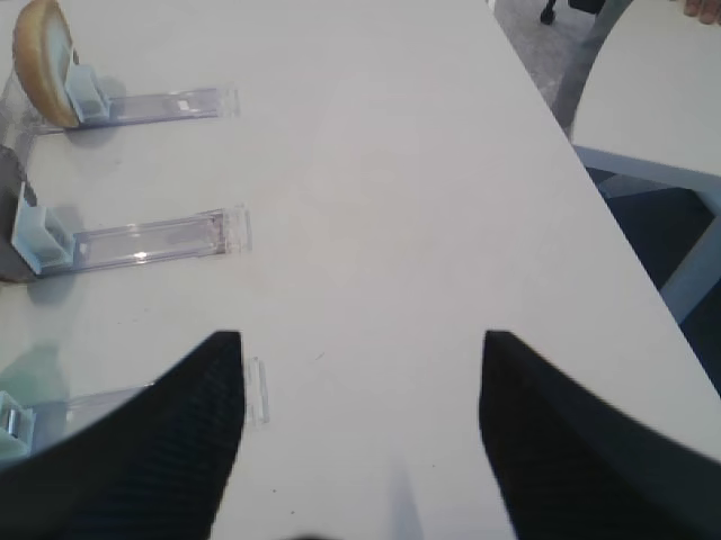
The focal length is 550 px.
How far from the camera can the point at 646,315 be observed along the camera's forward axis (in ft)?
1.20

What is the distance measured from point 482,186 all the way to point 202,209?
0.22 meters

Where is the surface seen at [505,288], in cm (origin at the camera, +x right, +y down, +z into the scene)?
(9.7, 2.4, 37.7)

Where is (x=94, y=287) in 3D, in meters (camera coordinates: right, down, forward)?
(-0.181, 0.023, 0.372)

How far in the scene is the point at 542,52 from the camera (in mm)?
1791

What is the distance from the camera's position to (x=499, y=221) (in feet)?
1.35

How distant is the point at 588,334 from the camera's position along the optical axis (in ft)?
1.17

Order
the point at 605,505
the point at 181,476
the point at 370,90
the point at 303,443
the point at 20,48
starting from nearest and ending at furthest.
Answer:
the point at 605,505
the point at 181,476
the point at 303,443
the point at 20,48
the point at 370,90

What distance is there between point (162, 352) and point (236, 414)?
0.25 metres

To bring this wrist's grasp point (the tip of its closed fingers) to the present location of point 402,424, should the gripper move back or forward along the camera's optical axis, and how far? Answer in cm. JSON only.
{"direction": "forward", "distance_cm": 19.8}

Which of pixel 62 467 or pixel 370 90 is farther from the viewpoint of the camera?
pixel 370 90

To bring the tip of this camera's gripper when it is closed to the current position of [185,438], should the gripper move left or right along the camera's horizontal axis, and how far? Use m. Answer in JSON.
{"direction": "left", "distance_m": 0.028}

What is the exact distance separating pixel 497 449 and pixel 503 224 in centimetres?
31.6

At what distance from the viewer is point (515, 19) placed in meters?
1.90

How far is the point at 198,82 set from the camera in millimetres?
503

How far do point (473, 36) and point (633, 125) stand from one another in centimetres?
20.1

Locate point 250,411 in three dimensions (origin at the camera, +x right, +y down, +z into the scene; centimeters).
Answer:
(-6.6, 9.3, 32.3)

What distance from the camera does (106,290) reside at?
37.0 centimetres

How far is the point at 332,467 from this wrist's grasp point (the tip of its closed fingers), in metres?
0.21

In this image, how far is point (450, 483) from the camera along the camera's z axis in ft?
0.99

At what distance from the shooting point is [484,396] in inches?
4.64

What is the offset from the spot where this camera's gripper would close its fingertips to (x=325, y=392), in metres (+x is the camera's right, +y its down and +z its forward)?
(-0.023, 0.059, 0.209)

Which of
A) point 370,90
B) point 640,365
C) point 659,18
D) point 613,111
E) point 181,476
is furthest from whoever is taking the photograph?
point 659,18

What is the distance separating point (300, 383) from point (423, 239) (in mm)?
138

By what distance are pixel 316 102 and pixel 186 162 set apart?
126mm

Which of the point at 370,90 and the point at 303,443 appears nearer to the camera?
the point at 303,443
